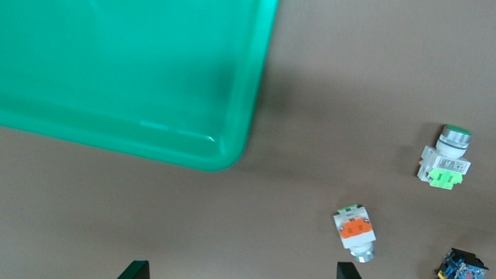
Which direction, left or right as seen by the camera, moves the orange-tipped white switch located at (355, 231) horizontally farther from the green-tipped white switch located at (445, 163)? Left.
Would a block dropped immediately to the image-right of the green-tipped white switch located at (445, 163) crowd the space between the green-tipped white switch located at (445, 163) and the orange-tipped white switch located at (355, 231)? No.
